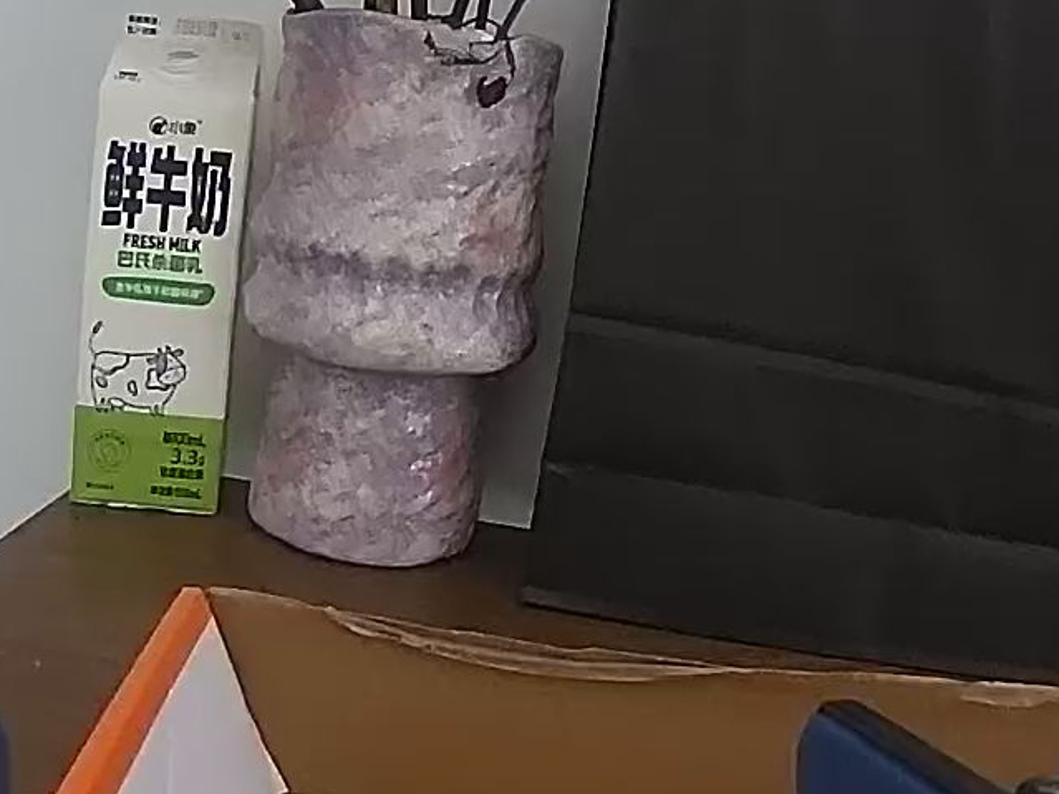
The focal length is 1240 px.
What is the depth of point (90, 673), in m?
0.44
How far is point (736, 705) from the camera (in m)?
0.34
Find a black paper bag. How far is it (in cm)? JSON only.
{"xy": [890, 146], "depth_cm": 48.8}
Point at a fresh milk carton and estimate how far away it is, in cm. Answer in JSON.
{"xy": [181, 93], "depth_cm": 55.0}
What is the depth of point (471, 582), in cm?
56.5
